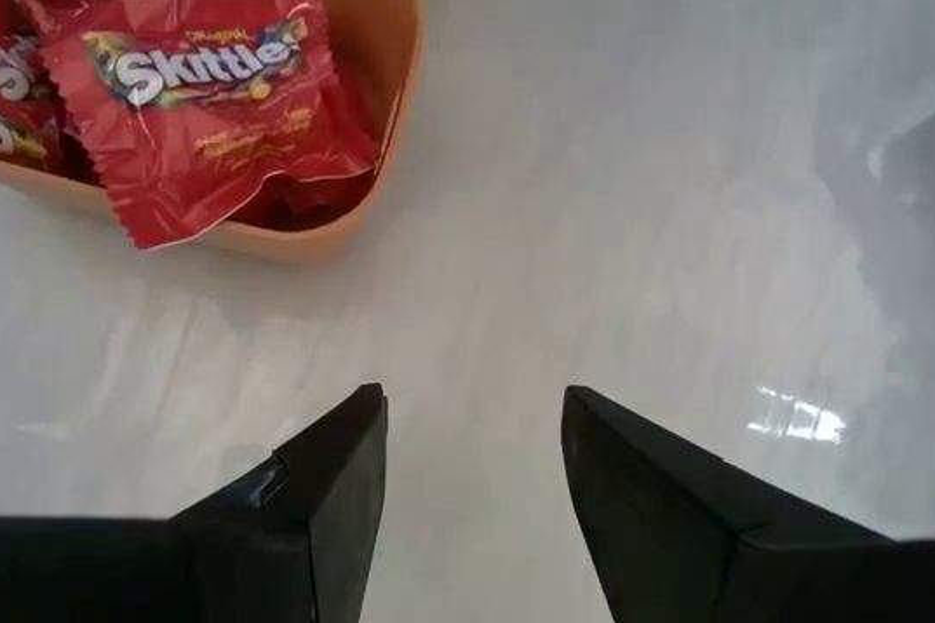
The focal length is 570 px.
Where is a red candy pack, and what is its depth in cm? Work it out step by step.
Location: (197, 80)
Edges: (84, 142), (329, 51)
Span in pixels = √((329 − 84)² + (142 − 51)²) = 261 px
Physical span ≈ 7.5 cm
Distance from the camera = focal length × physical span ÷ span in pixels = 570 × 7.5 ÷ 261 = 16.4 cm
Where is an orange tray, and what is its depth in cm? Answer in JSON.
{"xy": [378, 33], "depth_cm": 19.9}
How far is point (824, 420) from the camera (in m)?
0.235
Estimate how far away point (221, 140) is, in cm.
15.4
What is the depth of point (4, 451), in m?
0.193
